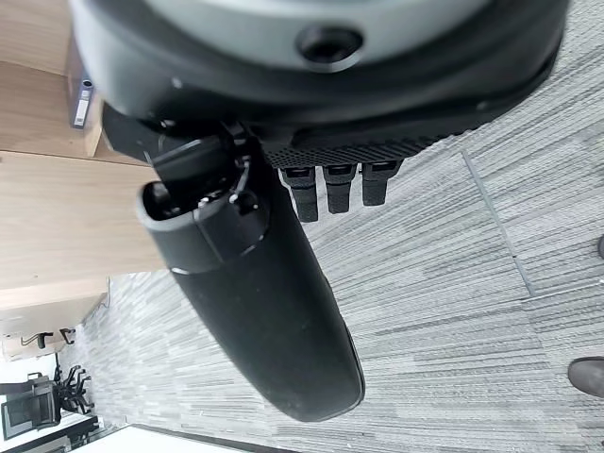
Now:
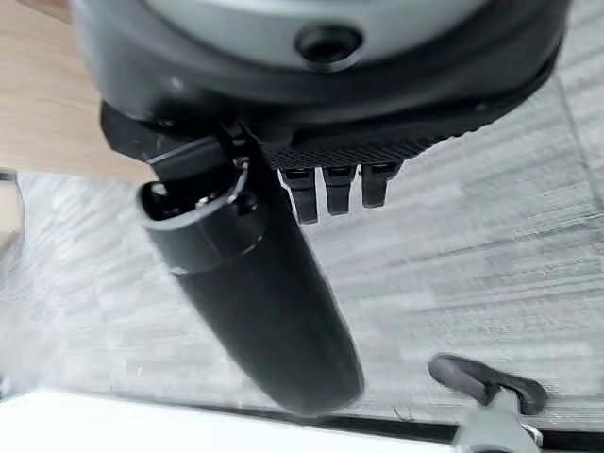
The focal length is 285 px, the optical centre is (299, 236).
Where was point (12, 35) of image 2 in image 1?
[92, 179]
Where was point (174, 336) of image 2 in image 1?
[224, 384]
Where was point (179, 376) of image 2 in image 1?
[231, 419]
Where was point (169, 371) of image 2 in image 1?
[223, 415]
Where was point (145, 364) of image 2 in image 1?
[205, 408]
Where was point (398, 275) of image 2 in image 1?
[384, 338]
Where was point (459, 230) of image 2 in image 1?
[424, 301]
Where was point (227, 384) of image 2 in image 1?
[267, 428]
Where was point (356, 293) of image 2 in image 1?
hidden
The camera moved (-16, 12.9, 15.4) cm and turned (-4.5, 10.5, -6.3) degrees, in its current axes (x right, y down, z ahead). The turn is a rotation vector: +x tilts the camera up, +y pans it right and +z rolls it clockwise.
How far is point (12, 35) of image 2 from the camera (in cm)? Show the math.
Same point in image 1: (92, 179)
Lens distortion: too large to triangulate
Depth ≈ 66.2 cm
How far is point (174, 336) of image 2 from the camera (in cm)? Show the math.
Same point in image 1: (224, 384)
Lens distortion: small
Corrected for the turn = (224, 384) rotated by (4.5, -10.5, 6.3) degrees = (153, 354)
Disparity in x = 153 - 174 = -21 px
Pixels from centre = 153 - 299 = -146 px
Depth = (focal length × move right - pixels from centre × move ahead) / disparity = (285 × (-16) - (-146) × 15.4) / (-21) = (-4560 - (-2248.4)) / (-21) = -2311.6 / (-21) = 110.1 cm
